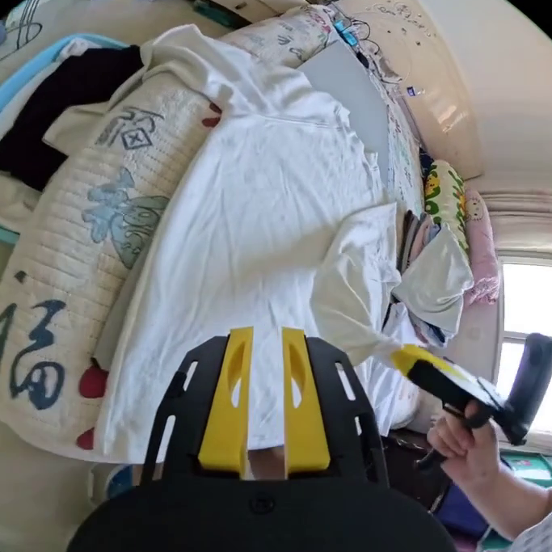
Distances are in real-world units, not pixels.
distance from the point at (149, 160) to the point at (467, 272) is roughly 909 millimetres
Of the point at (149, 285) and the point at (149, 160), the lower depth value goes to the point at (149, 285).
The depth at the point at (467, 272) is 638 millimetres.
